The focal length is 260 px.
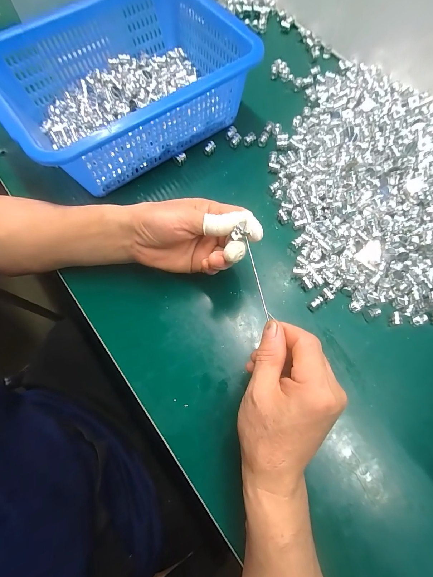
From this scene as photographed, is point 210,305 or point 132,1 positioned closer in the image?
point 210,305

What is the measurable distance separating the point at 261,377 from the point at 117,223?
206 mm

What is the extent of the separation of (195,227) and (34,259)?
0.193 m

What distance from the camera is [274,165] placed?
0.392 meters

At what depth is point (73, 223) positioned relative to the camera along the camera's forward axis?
0.986ft

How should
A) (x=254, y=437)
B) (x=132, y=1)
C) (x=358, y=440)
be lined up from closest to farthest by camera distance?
(x=254, y=437) < (x=358, y=440) < (x=132, y=1)

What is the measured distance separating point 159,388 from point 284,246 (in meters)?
0.231

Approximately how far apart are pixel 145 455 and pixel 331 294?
1.342ft

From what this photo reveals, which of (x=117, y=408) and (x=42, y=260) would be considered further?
(x=117, y=408)

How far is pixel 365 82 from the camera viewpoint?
407mm

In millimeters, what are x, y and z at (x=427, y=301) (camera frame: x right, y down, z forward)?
(249, 18, 286)

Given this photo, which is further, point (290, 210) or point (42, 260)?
point (290, 210)

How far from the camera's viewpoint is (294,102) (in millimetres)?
447

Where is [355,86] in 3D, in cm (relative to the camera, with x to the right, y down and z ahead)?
(21.0, -29.2, 41.3)

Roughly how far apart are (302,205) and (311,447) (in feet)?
0.945

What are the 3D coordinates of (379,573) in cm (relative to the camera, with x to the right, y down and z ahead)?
(15.1, 26.4, 19.7)

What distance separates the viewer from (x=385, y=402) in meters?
0.254

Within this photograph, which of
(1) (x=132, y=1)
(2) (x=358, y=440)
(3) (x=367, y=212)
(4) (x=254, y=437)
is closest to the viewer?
(4) (x=254, y=437)

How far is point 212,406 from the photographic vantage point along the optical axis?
0.271 meters

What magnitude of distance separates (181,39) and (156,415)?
53.7 cm

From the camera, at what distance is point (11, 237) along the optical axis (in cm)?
31.1

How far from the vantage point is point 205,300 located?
32.5 cm

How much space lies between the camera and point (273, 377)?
19.3 centimetres
